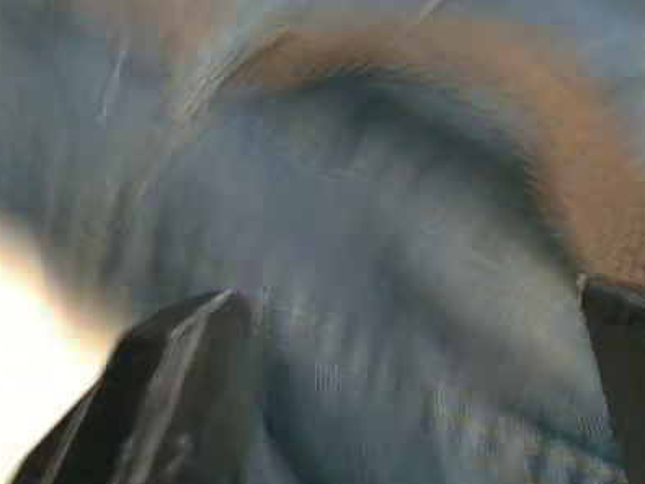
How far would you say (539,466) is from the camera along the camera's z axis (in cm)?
14.8

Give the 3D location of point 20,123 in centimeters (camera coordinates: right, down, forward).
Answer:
(-9.3, -3.7, 20.2)

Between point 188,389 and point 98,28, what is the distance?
17.9 cm

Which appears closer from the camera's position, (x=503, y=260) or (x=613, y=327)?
(x=613, y=327)

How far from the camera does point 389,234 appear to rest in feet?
0.58

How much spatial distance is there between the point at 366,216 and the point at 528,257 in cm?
4.6

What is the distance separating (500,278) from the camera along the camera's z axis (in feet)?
0.54

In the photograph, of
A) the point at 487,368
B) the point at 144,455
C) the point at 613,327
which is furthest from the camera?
the point at 487,368

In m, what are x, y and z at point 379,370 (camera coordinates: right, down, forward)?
(0.015, 0.033, 0.165)

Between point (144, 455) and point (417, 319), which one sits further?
point (417, 319)

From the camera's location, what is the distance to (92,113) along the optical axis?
7.98 inches

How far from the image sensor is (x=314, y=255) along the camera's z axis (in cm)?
17.9

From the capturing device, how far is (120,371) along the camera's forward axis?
73 mm

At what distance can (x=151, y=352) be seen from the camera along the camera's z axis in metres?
0.08

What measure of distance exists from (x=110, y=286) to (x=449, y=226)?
0.10 metres

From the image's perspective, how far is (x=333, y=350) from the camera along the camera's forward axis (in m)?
0.17

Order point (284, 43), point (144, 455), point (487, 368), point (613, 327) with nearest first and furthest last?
point (144, 455), point (613, 327), point (487, 368), point (284, 43)

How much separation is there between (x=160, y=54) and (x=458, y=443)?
0.498 ft

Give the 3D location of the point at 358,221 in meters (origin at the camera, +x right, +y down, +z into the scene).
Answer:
(0.010, -0.006, 0.181)

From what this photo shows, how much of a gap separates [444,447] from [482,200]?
0.07m

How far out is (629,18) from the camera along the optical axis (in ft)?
0.72

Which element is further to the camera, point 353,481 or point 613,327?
point 353,481
